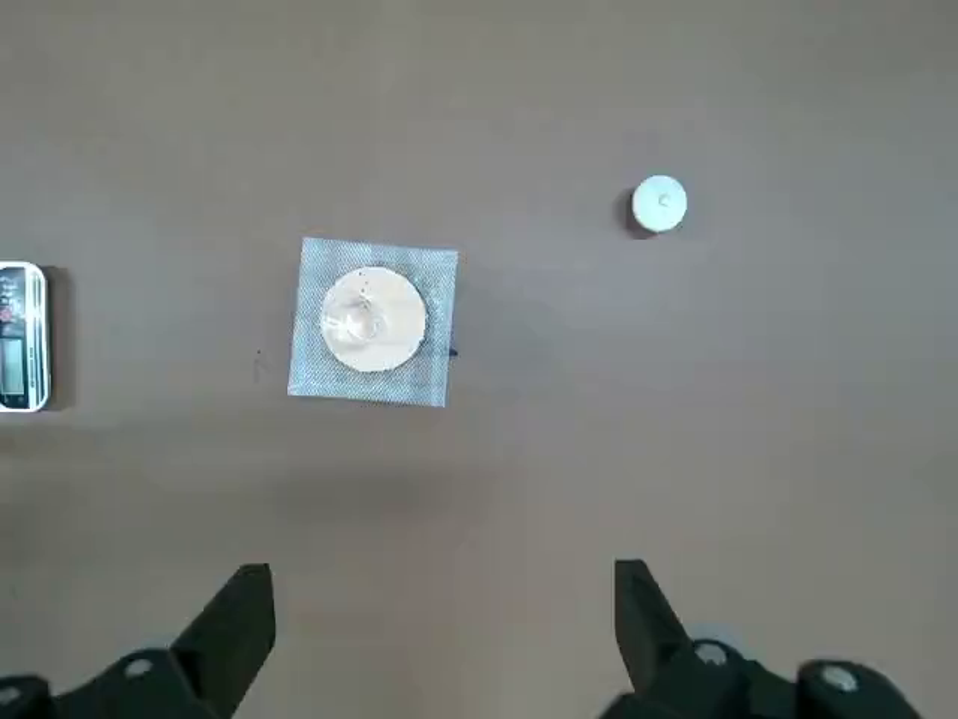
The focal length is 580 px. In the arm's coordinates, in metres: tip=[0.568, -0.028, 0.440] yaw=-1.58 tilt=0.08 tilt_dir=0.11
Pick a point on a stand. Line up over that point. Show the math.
Stand: at (370, 321)
Going straight down, the gripper lands at: (478, 400)
Error right in the picture ≈ -0.081 m
Error up in the picture ≈ 0.077 m
Picture right, in the arm's axes = (cos(yaw), sin(yaw)) = (cos(-1.58), sin(-1.58)) = (-0.009, -1.000)
Picture up, in the arm's axes = (-sin(yaw), cos(yaw)) = (1.000, -0.009)
Move = error right × picture right + error up × picture up = -0.081 × (-0.009, -1.000) + 0.077 × (1.000, -0.009) = (0.078, 0.080) m
Target = tip + move = (0.568, -0.028) + (0.078, 0.080) = (0.646, 0.052) m
Distance to move = √(0.078² + 0.080²) = 0.112 m
Lined up before the move (within 0.02 m)? 0.112 ≥ 0.02, so no
